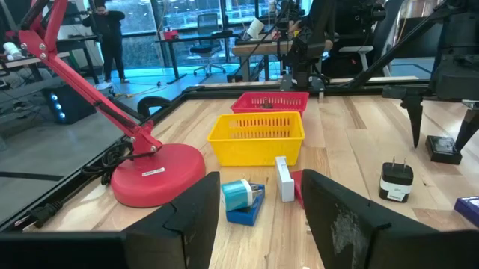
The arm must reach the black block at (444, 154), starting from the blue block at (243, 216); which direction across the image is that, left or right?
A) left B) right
B)
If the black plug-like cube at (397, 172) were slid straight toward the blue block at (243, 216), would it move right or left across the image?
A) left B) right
A)
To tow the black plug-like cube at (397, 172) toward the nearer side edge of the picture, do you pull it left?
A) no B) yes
A)
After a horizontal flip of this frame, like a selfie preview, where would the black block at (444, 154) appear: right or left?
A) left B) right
A)
